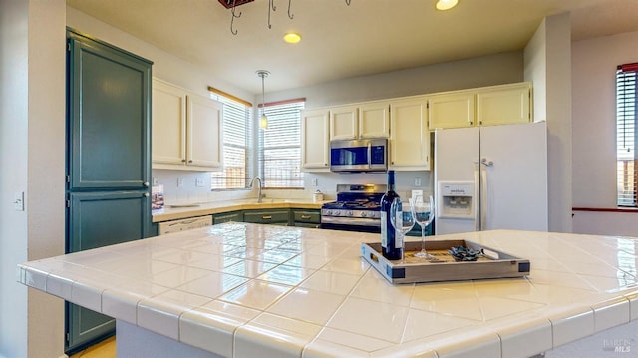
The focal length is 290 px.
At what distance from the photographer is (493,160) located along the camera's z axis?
2541 millimetres

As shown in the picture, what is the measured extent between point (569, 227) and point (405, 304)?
2.77 metres

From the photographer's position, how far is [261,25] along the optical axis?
2.60 m

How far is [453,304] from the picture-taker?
66cm

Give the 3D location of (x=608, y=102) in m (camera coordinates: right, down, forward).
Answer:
(2.88, -0.76, 2.90)

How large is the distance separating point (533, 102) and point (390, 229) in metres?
2.82

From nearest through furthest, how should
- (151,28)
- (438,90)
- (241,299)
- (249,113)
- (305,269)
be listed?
(241,299) < (305,269) < (151,28) < (438,90) < (249,113)

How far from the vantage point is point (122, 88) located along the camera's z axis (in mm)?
2182

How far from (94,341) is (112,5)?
2553 mm

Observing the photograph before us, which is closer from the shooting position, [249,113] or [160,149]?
[160,149]

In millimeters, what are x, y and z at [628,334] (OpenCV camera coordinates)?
(949, 477, 895)

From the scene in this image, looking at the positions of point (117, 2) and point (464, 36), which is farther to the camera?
point (464, 36)

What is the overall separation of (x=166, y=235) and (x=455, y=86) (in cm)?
337

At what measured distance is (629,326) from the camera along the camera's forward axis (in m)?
0.90

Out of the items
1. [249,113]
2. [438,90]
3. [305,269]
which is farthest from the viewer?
[249,113]

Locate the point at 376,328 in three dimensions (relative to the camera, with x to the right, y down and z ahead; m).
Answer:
(0.11, 0.28, 0.55)

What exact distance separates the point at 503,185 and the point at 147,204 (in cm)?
299

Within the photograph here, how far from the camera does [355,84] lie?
13.0 feet

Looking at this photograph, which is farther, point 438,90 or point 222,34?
point 438,90

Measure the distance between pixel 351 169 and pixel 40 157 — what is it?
271 centimetres

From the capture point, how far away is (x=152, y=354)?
0.94 m

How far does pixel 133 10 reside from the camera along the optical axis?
2.40 metres

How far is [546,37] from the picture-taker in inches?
99.4
